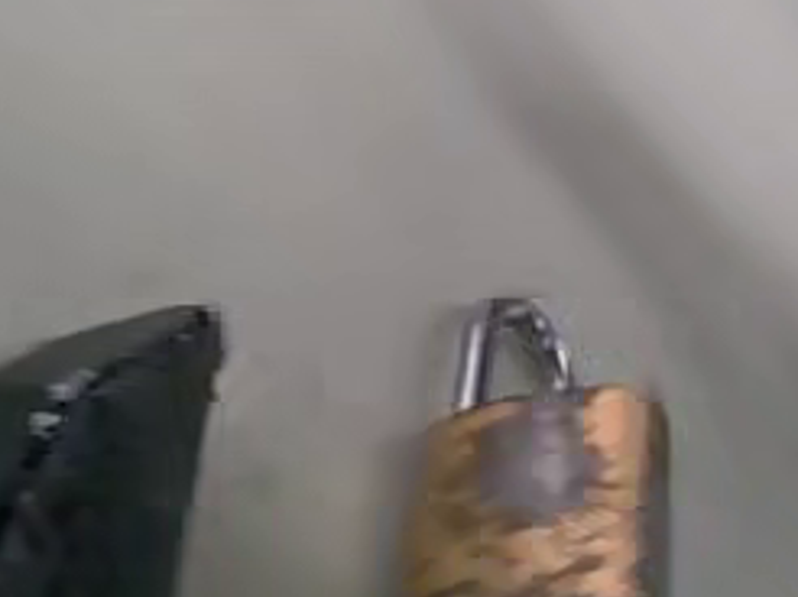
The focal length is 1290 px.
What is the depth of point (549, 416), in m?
0.114
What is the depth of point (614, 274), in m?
0.160
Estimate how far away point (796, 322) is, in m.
0.192
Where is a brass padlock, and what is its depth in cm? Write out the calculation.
Position in the image: (536, 546)
Edges: (403, 572), (666, 572)
Size in pixels = 666 - 403 = 263 px
Actual size ≈ 2.2 cm
Distance from the camera = focal length * actual size / size in pixels = 1290 * 2.2 / 263 = 10.8 cm
